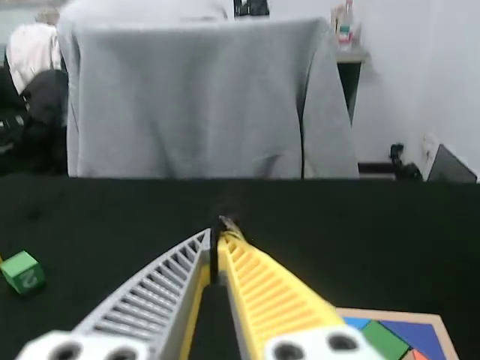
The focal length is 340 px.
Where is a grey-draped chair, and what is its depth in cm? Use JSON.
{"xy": [203, 98], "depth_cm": 65.8}
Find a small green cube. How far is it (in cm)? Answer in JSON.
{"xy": [22, 272], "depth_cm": 38.3}
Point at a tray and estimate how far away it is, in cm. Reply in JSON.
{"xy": [442, 330], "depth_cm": 31.1}
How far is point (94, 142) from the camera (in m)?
0.70
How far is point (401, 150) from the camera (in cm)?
187.9
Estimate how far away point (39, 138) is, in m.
1.56
